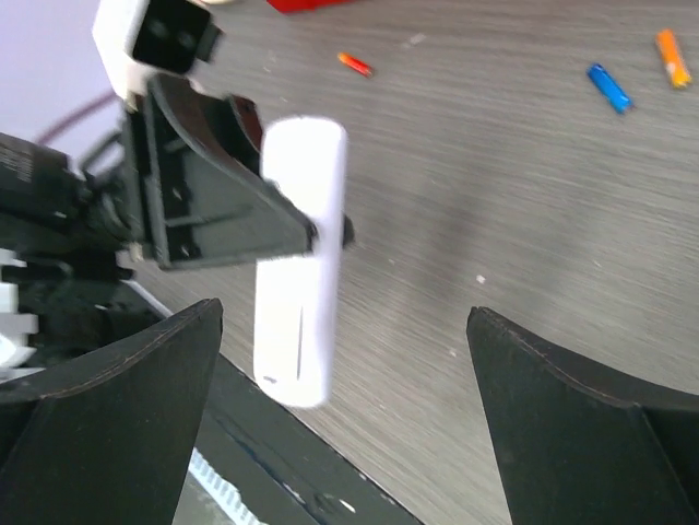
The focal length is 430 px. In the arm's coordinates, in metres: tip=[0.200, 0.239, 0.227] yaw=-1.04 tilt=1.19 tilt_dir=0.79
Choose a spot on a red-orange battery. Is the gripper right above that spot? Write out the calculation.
Red-orange battery: at (355, 65)
Spot straight below the gripper: (496, 342)
Gap right in the image ≈ -0.112 m
Gap up in the image ≈ 0.274 m
Image right, in the arm's axes = (cos(yaw), sin(yaw)) = (cos(-1.04), sin(-1.04)) = (0.506, -0.862)
Image up, in the arm's axes = (-sin(yaw), cos(yaw)) = (0.862, 0.506)
Move = gap right · image right + gap up · image up = -0.112 · (0.506, -0.862) + 0.274 · (0.862, 0.506) = (0.180, 0.235) m
New position = tip + move = (0.200, 0.239) + (0.180, 0.235) = (0.380, 0.474) m
Length of the move = √(0.180² + 0.235²) = 0.296 m
Lined up (within 0.02 m)? 0.296 ≥ 0.02, so no
